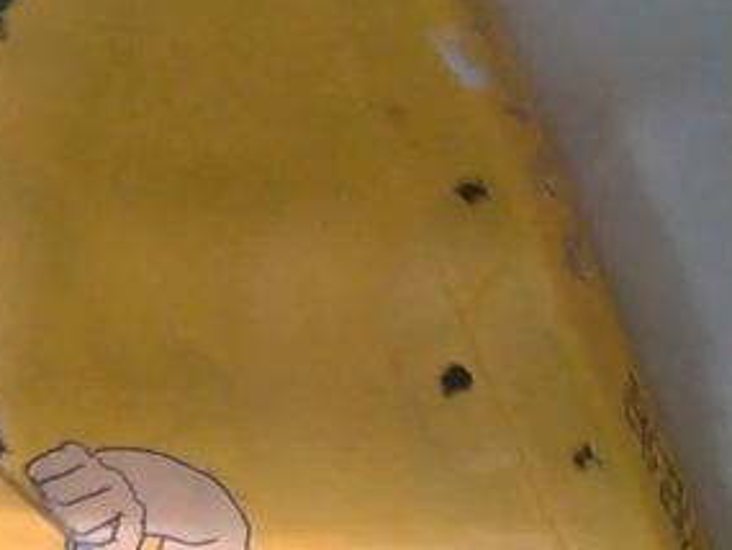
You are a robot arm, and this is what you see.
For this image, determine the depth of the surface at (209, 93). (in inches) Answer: 3 inches
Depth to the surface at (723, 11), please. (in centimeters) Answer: 7 centimeters
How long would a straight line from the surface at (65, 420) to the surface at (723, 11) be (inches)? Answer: 3 inches
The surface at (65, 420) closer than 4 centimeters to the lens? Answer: no
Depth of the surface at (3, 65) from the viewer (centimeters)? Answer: 9 centimeters
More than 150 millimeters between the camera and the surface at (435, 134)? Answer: no
